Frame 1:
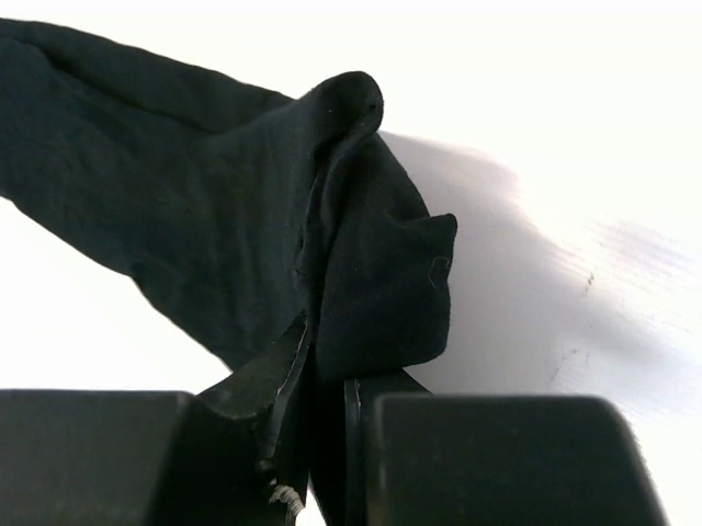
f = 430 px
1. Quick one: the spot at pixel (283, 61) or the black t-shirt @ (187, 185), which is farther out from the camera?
The black t-shirt @ (187, 185).
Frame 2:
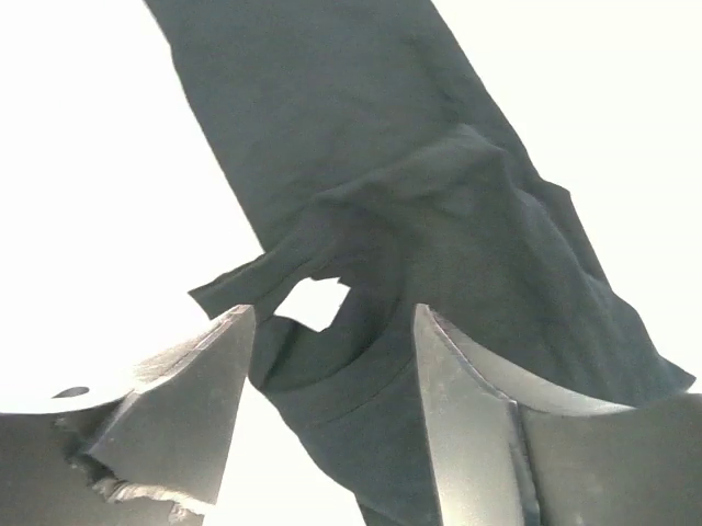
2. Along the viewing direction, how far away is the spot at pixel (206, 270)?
28.3 cm.
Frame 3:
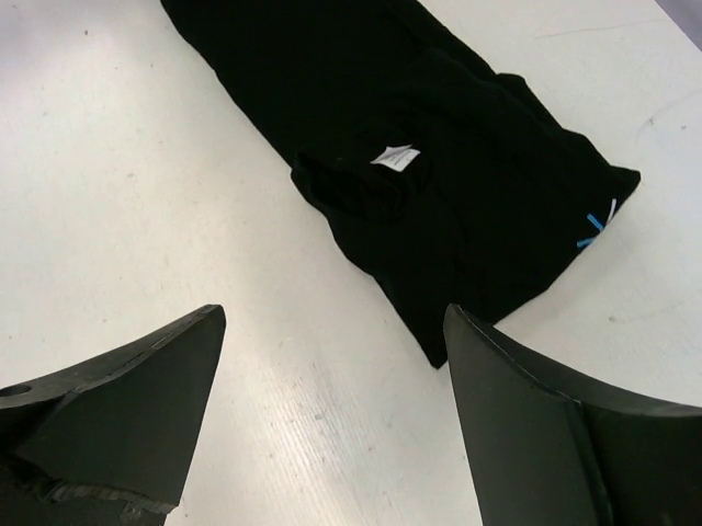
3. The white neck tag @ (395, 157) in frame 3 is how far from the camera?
33.8 cm.
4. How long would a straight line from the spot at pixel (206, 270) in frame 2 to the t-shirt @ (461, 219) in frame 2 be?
16.6 cm.
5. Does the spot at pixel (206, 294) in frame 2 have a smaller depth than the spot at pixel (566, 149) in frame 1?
No.
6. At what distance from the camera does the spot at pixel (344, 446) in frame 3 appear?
33.1 cm.
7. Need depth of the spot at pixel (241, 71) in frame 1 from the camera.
29.5 cm.
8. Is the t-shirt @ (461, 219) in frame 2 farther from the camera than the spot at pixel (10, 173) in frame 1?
No.
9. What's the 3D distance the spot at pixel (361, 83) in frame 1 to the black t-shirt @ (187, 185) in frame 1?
23.5 cm.
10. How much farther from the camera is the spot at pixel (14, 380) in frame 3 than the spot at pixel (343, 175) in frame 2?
12.1 cm.
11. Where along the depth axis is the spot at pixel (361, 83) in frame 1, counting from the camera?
11.9 cm.
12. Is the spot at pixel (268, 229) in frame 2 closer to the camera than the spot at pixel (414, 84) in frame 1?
No.
